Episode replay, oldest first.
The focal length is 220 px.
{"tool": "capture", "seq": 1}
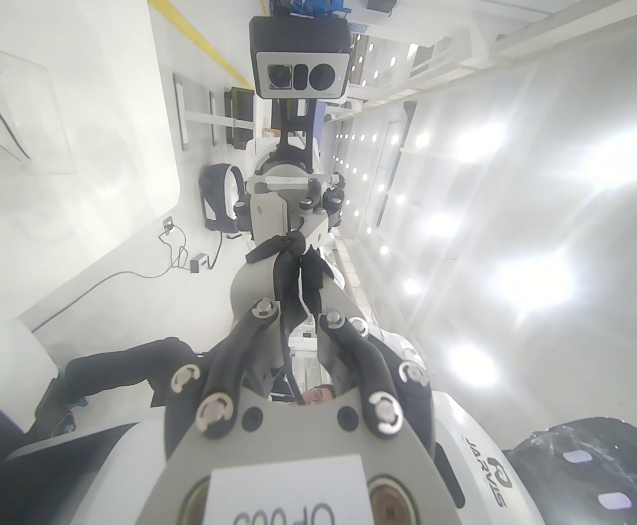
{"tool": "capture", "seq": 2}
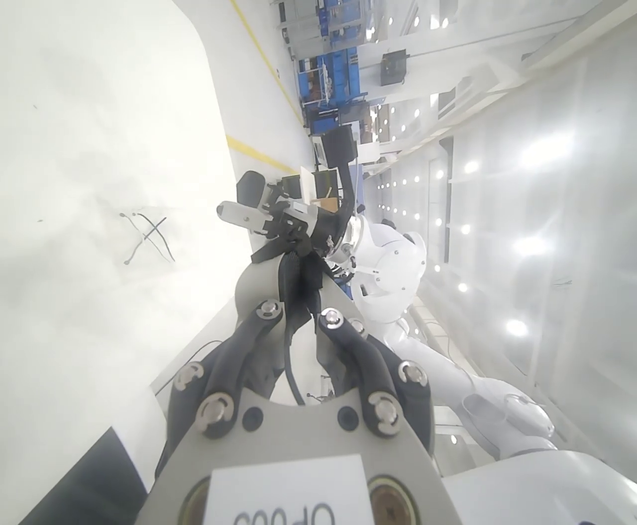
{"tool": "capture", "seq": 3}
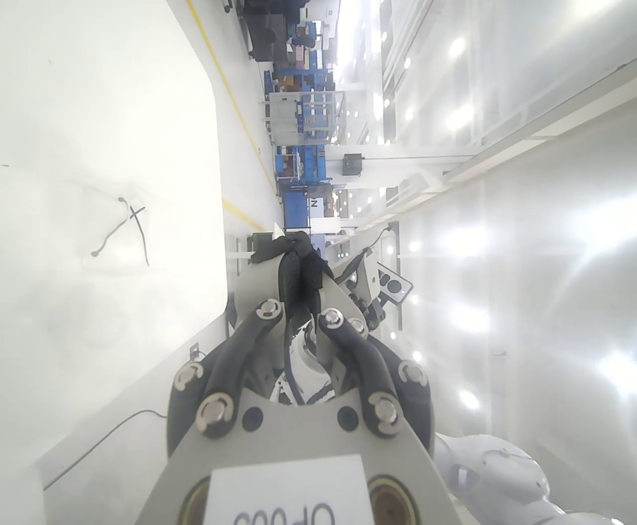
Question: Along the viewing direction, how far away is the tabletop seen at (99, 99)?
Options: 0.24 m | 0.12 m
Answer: 0.24 m

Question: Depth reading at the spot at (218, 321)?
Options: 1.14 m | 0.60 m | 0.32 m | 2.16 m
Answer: 2.16 m

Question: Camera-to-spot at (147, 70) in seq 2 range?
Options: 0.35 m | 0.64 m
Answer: 0.35 m

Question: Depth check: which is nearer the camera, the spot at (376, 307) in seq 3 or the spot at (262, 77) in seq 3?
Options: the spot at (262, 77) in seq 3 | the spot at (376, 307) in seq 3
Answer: the spot at (376, 307) in seq 3

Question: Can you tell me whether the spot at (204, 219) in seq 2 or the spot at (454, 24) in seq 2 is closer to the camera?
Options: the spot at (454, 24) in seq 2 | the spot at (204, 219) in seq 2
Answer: the spot at (204, 219) in seq 2

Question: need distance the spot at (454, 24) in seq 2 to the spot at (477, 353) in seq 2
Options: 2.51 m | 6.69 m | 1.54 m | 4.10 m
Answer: 6.69 m

